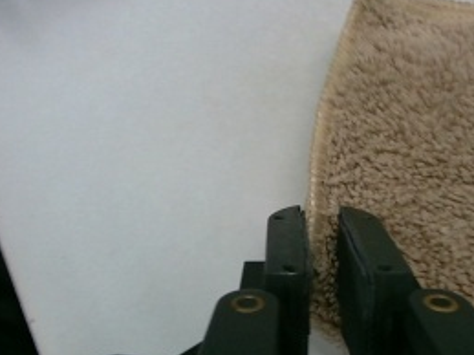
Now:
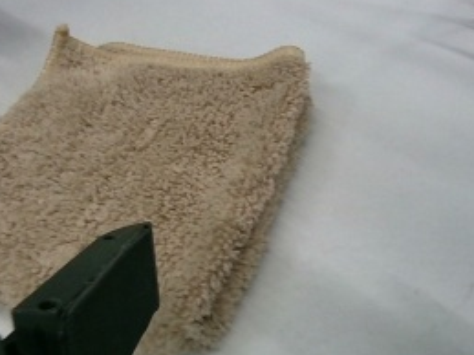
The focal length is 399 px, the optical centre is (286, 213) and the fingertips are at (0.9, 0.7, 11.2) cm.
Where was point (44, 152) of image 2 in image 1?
[417, 156]
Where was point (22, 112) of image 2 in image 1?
[358, 92]
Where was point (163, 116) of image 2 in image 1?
out of view
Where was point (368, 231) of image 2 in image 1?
out of view
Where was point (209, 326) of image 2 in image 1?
out of view
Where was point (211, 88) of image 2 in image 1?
out of view
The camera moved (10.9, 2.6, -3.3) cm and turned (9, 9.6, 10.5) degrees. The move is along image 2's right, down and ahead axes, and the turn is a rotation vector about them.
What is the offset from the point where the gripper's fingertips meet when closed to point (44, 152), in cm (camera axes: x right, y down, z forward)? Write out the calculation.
Match in image 1: (417, 156)
Lens distortion: small
Without the rotation = (417, 156) rotated by (-9, -9.6, -10.5) degrees = (339, 204)
Shift in x = 339 - 44 = 295 px
Pixels from centre = 339 - 286 = 53 px
Depth = (focal length * move right - pixels from centre * move ahead) / shift = (399 * 10.9 - 53 * (-3.3)) / 295 = (4349.1 - (-174.9)) / 295 = 4524 / 295 = 15.3 cm
Right of the camera = (x - centre x) * depth / focal length = (44 - 286) * 15.3 / 399 = -9.3 cm
Down from the camera = (y - centre y) * depth / focal length = (152 - 213) * 15.3 / 399 = -2.3 cm
From the fingertips = (right, down, depth) - fingertips = (-9.3, -2.3, 15.3) - (0.9, 0.7, 11.2) = (-10.2, -3.0, 4.1) cm
Between the fingers? no
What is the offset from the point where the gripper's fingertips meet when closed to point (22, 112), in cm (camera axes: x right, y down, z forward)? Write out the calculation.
Match in image 1: (358, 92)
Lens distortion: small
Without the rotation = (358, 92) rotated by (-9, -9.6, -10.5) degrees = (273, 154)
Shift in x = 273 - 22 = 251 px
Pixels from centre = 273 - 286 = -13 px
Depth = (focal length * move right - pixels from centre * move ahead) / shift = (399 * 10.9 - (-13) * (-3.3)) / 251 = (4349.1 - 42.9) / 251 = 4306.2 / 251 = 17.2 cm
Right of the camera = (x - centre x) * depth / focal length = (22 - 286) * 17.2 / 399 = -11.4 cm
Down from the camera = (y - centre y) * depth / focal length = (112 - 213) * 17.2 / 399 = -4.4 cm
From the fingertips = (right, down, depth) - fingertips = (-11.4, -4.4, 17.2) - (0.9, 0.7, 11.2) = (-12.3, -5.1, 6.0) cm
Between the fingers? no
